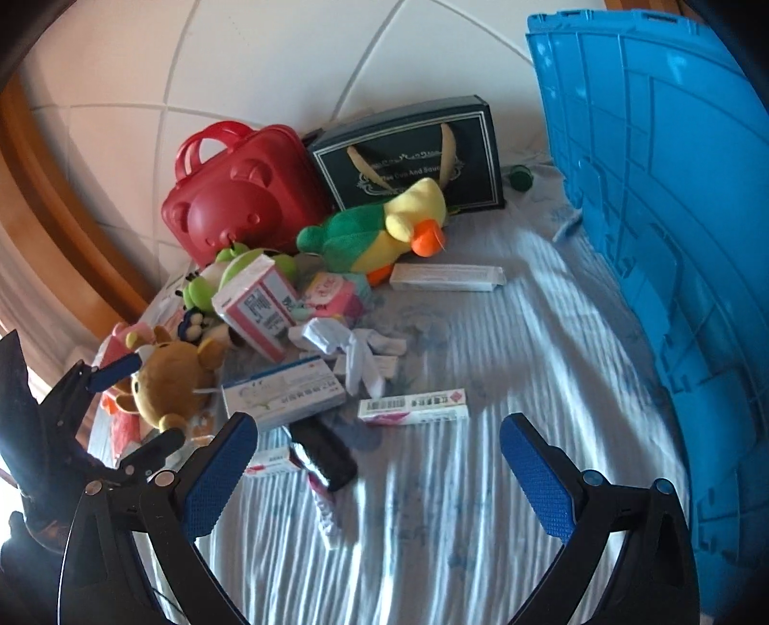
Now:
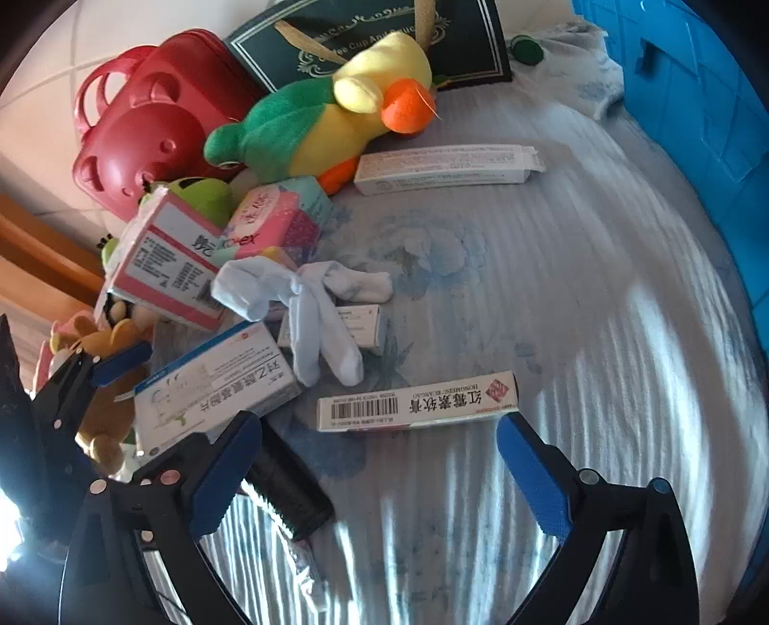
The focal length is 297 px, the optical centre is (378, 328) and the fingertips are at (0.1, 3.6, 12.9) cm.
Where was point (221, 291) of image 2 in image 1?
[312, 333]
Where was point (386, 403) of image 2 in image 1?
[398, 402]
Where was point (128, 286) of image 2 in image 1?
[237, 317]
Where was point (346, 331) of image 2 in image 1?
[377, 368]
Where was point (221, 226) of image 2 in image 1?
[299, 293]
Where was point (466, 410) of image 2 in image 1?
[440, 405]
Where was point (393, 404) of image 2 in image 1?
[402, 402]
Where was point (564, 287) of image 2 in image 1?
[505, 352]
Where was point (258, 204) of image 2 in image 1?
[327, 284]
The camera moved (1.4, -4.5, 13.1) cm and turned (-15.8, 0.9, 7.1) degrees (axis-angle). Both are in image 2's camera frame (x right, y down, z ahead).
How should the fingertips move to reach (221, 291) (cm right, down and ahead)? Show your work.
In image 1: (312, 333)
Lens distortion: too large to triangulate
Estimated depth ~ 14.8 cm
Right of the camera ~ -8.8 cm
Down from the camera ~ -2.1 cm
From the fingertips = (right, down, depth) - fingertips = (-8.8, -2.1, 14.8) - (0.1, 3.6, 12.9) = (-8.9, -5.7, 1.9) cm
Would closing now pinch that exact spot? no
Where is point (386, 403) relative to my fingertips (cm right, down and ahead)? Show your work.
In image 1: (398, 402)
Lens distortion: small
Corrected for the turn = (398, 402) rotated by (15.8, -0.9, -7.1) degrees = (397, 316)
Shift in y = 316 - 403 = -87 px
Pixels from centre = 316 - 328 = -12 px
Depth = (focal length * move down - pixels from centre * move ahead) / shift = (297 * (-4.5) - (-12) * 13.1) / (-87) = (-1336.5 - (-157.2)) / (-87) = -1179.3 / (-87) = 13.6 cm
Right of the camera = (x - centre x) * depth / focal length = (386 - 378) * 13.6 / 297 = 0.4 cm
Down from the camera = (y - centre y) * depth / focal length = (403 - 328) * 13.6 / 297 = 3.4 cm
From the fingertips = (right, down, depth) - fingertips = (0.4, 3.4, 13.6) - (0.1, 3.6, 12.9) = (0.3, -0.2, 0.7) cm
Would closing now pinch that exact spot? maybe
